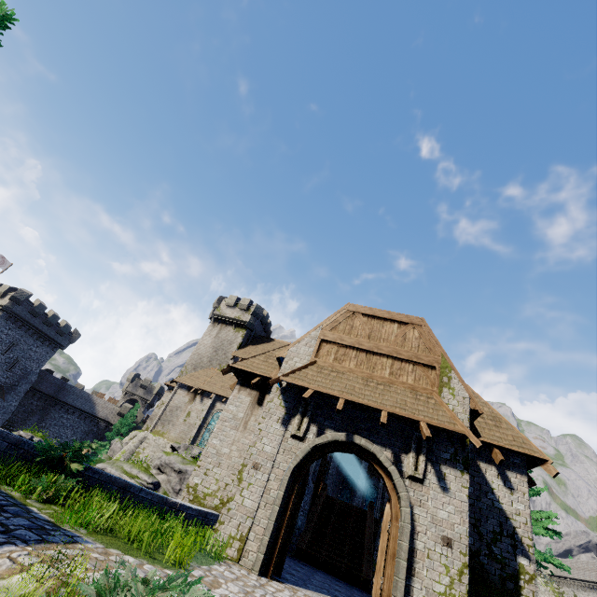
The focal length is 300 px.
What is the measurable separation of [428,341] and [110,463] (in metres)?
16.8

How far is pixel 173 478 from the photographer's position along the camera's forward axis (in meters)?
16.0

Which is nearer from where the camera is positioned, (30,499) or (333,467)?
(30,499)

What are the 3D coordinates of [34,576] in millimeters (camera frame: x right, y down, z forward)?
(-2876, 3039, 3258)

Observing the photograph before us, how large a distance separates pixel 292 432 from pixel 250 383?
5.00m

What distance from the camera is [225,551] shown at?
7.76m

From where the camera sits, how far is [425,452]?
28.9 ft

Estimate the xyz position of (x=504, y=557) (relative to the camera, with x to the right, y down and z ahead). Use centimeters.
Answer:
(653, 822, 948)

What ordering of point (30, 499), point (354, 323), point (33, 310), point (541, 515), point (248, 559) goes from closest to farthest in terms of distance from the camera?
point (30, 499)
point (248, 559)
point (354, 323)
point (541, 515)
point (33, 310)

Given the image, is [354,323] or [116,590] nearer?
[116,590]

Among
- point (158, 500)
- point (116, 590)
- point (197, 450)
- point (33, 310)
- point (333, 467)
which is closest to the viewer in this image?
point (116, 590)

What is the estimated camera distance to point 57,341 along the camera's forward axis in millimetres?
45375

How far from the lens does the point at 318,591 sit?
8.62 meters

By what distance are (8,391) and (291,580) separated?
51058 millimetres

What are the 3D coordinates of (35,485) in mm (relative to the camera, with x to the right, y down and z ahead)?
(-5075, 3615, 5770)

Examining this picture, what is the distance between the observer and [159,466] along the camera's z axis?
16656mm

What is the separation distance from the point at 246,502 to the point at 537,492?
19841 millimetres

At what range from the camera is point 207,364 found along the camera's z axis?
39.0 meters

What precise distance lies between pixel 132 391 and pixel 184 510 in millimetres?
55393

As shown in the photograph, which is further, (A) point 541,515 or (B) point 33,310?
(B) point 33,310

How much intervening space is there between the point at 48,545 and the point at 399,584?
7.34 metres

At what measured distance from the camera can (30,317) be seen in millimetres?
41344

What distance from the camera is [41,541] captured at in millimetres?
4070
